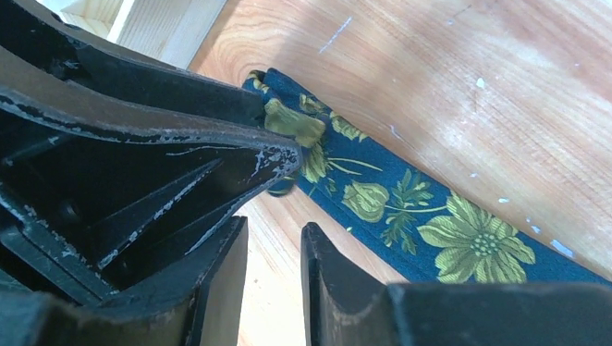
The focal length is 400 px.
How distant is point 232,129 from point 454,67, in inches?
~3.9 in
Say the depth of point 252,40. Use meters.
~0.220 m
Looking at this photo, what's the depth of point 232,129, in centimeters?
~12.6 cm
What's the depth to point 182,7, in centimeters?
~21.1 cm
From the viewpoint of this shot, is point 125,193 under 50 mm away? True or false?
false
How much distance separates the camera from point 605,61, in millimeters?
~142 mm
